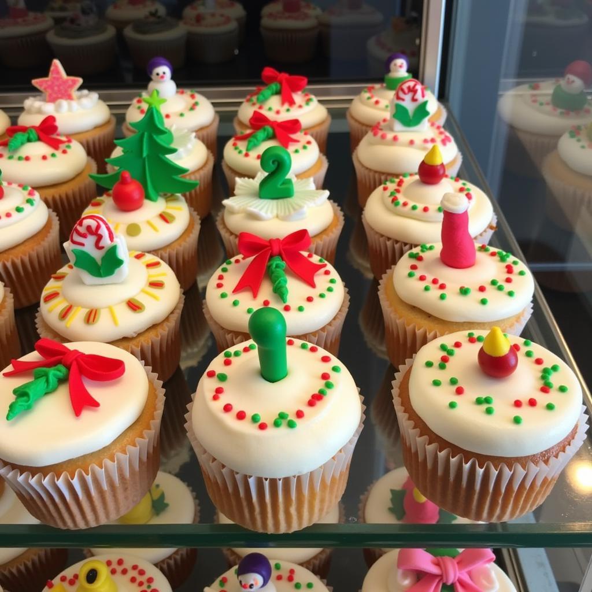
Input: distance from camera to the white fluted paper liner at 274,493? Report lengths in mm. Roughly is fine.
Output: About 427 millimeters.
Input: Could you estimate how far pixel 342,17 is from the camera? Report lengths in mm. Roughly is fine.
Output: 736 millimeters from the camera.
Input: From this vantage point, how far off is the red fondant bow at 274,250? Report lengths in mm. Roughly is fine.
Output: Roughly 508 millimeters.
